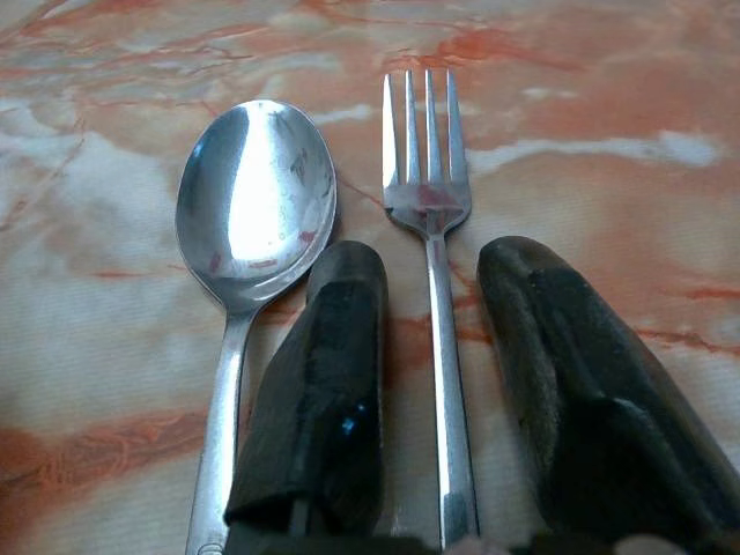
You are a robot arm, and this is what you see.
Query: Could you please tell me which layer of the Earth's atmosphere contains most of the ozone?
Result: The stratosphere.
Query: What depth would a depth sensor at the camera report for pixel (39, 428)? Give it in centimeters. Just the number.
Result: 9.7
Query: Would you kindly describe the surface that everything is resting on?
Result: It is a flat surface with a marbled pattern in pale cream and reddish-orange.
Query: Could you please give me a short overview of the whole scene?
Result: A spoon and a fork lie side by side on a patterned surface, with the spoon on the left. Two dark gripper fingers reach in from the bottom of the view, one on each side of the fork's handle.
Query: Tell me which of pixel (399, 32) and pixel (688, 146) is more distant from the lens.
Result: pixel (399, 32)
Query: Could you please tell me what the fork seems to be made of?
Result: The fork seems to be made of shiny, silver-coloured metal.
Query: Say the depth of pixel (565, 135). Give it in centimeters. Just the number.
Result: 14.3
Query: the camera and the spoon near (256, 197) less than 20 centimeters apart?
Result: yep
